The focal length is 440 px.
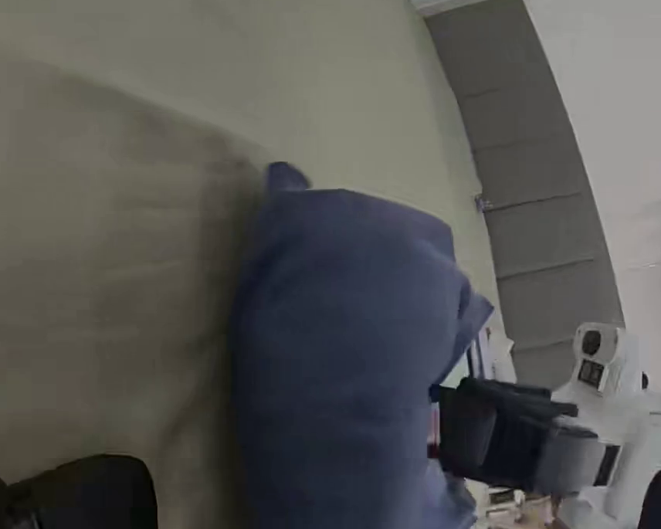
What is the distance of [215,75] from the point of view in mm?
144

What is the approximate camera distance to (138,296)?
0.333 ft

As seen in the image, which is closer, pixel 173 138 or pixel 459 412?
pixel 173 138

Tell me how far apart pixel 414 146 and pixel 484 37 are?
30.82 inches

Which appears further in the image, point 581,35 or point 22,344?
point 581,35

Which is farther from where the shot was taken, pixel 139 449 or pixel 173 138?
pixel 173 138

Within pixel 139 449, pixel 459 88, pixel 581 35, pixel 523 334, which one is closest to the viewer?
pixel 139 449

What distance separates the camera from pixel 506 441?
0.189 meters

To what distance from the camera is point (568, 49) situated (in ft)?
4.575

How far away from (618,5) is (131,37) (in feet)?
5.537

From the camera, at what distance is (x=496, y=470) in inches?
7.44

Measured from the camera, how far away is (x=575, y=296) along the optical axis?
851 mm

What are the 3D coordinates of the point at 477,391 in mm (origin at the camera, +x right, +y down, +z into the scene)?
(74, 65, 209)

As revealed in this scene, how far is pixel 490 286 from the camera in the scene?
2.763 feet

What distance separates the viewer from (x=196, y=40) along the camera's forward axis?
0.447ft

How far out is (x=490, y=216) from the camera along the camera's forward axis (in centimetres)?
94.3

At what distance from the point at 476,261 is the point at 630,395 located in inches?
22.00

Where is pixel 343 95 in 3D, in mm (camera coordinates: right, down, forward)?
(6, -114, 282)

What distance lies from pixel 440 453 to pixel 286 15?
246mm

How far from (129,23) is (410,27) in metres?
0.808

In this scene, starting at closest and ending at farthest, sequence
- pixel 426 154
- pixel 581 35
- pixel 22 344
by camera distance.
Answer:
pixel 22 344, pixel 426 154, pixel 581 35

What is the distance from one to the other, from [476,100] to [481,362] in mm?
669

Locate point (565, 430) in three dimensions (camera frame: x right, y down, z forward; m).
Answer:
(0.107, 0.079, 0.175)
